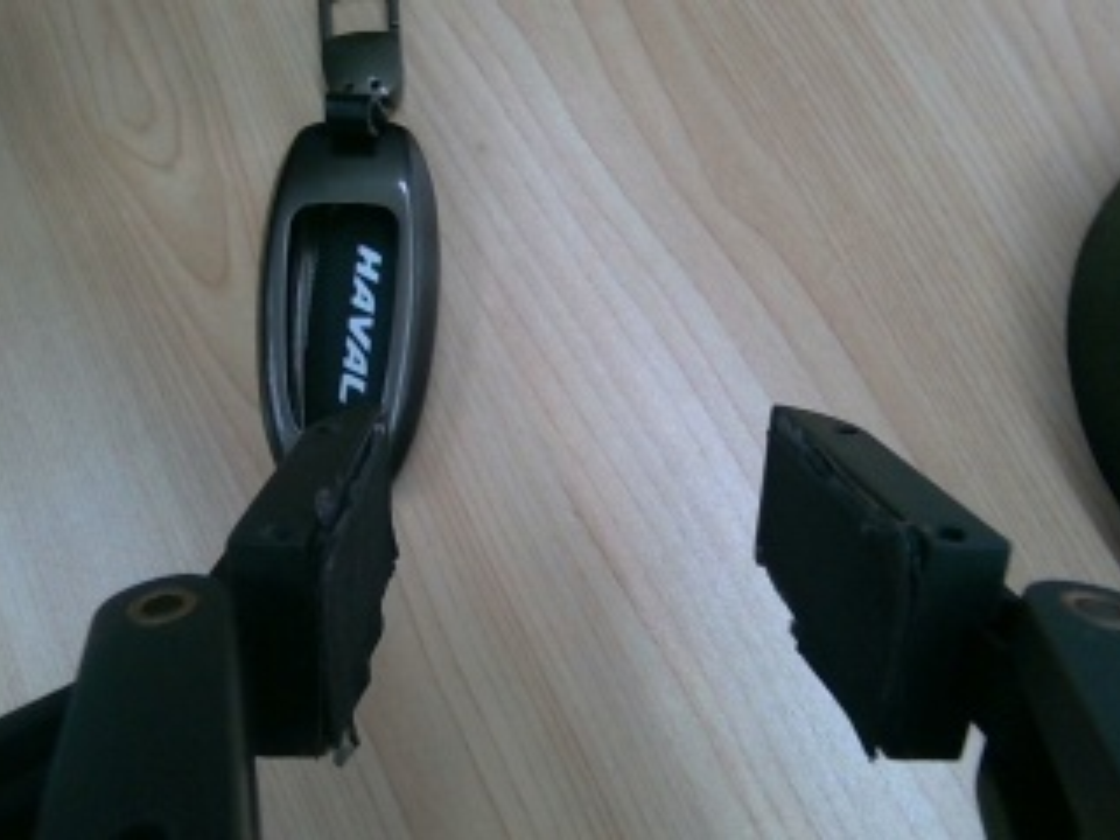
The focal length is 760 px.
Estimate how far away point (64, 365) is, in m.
0.190
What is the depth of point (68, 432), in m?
0.187
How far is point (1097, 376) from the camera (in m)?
0.173
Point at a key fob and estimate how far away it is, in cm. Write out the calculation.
Pixel: (348, 316)
Endpoints: (260, 295), (435, 295)
Apparent span = 435 - 260 = 175 px
Actual span ≈ 4.0 cm
Depth = focal length * actual span / apparent span = 760 * 4.0 / 175 = 17.4 cm
